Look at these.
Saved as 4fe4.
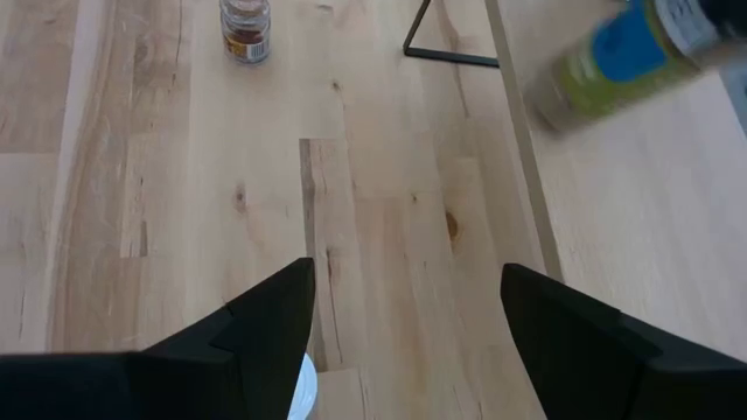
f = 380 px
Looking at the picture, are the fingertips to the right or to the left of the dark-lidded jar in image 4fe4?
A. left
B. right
B
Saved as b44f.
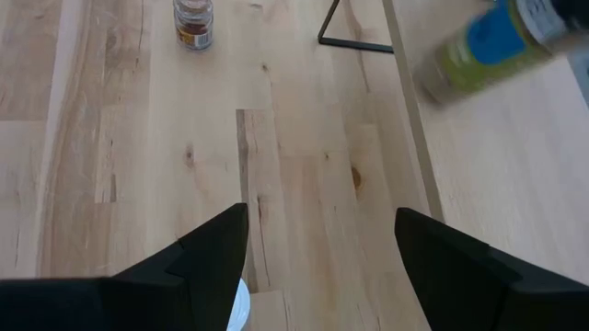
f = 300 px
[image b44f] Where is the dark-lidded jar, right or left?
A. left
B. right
A
